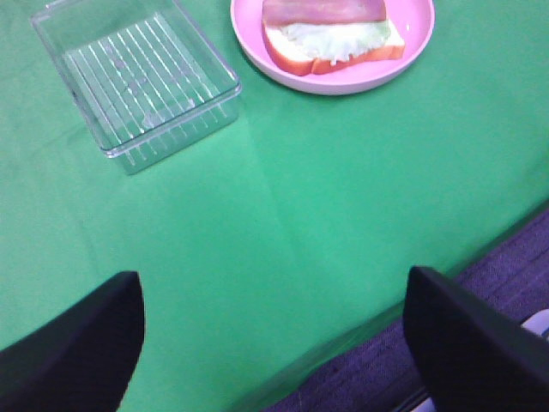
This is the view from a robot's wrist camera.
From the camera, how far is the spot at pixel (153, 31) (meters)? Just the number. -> 0.467
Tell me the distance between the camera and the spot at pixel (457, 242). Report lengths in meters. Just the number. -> 0.361
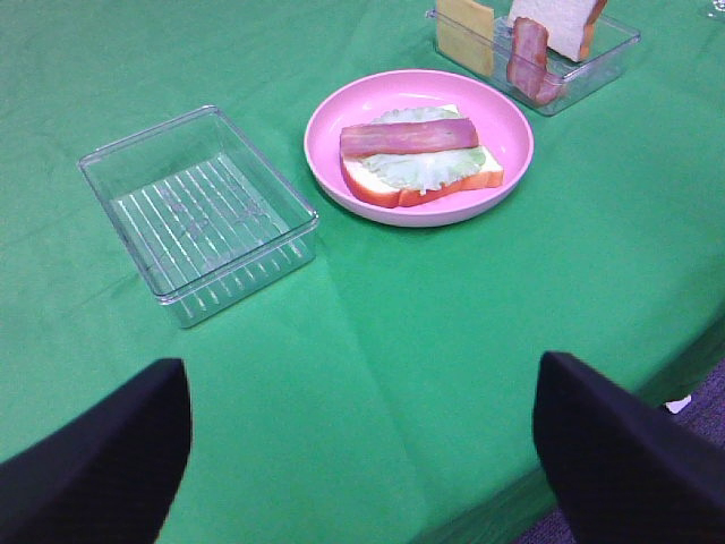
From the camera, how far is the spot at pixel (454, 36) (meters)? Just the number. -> 0.625
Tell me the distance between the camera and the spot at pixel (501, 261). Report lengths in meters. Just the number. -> 0.456
